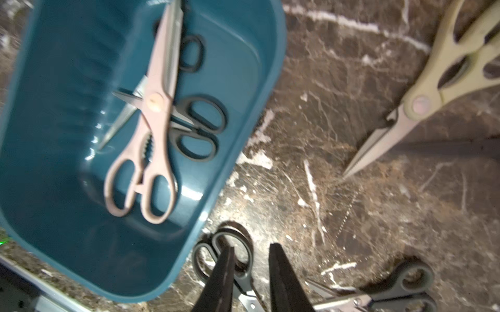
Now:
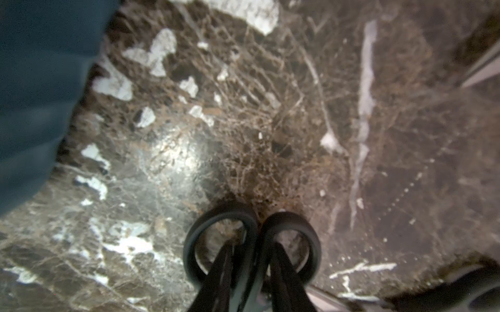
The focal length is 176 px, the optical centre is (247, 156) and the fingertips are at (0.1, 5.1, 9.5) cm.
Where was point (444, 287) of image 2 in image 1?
[390, 275]
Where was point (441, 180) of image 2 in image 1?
[359, 214]
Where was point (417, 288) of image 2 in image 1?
[375, 279]
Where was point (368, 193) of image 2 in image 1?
[326, 224]
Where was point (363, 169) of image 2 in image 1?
[319, 212]
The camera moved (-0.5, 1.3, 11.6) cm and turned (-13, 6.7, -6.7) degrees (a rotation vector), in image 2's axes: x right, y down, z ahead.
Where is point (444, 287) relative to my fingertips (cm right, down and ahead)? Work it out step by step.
In image 1: (390, 275)
Lens distortion: small
Corrected for the turn = (390, 275) rotated by (13, -6.7, 6.7) degrees = (335, 229)
Parallax in x = 335 − 444 = -109 px
Pixels from centre = 335 − 247 = 88 px
Depth = (focal length × move right − pixels from centre × move ahead) ÷ parallax = (176 × (-0.5) − 88 × 11.6) ÷ (-109) = (-88 − 1020.8) ÷ (-109) = -1108.8 ÷ (-109) = 10.2 cm
Right of the camera ≈ 11.5 cm
Down from the camera ≈ 7.1 cm
Offset = (right, down, depth) − fingertips = (11.5, 7.1, 10.2) − (0.1, 5.1, 9.5) = (11.4, 2.0, 0.7) cm
Between the fingers? no
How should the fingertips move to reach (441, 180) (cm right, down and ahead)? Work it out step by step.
In image 1: (359, 214)
Lens distortion: small
Corrected for the turn = (359, 214) rotated by (13, -6.7, 6.7) degrees = (323, 180)
Parallax in x = 323 − 441 = -118 px
Pixels from centre = 323 − 247 = 76 px
Depth = (focal length × move right − pixels from centre × move ahead) ÷ parallax = (176 × (-0.5) − 76 × 11.6) ÷ (-118) = (-88 − 881.6) ÷ (-118) = -969.6 ÷ (-118) = 8.2 cm
Right of the camera = (x − centre x) × depth ÷ focal length = (441 − 247) × 8.2 ÷ 176 = 9.0 cm
Down from the camera = (y − centre y) × depth ÷ focal length = (180 − 156) × 8.2 ÷ 176 = 1.1 cm
Offset = (right, down, depth) − fingertips = (9.0, 1.1, 8.2) − (0.1, 5.1, 9.5) = (8.9, -4.0, -1.3) cm
Between the fingers? no
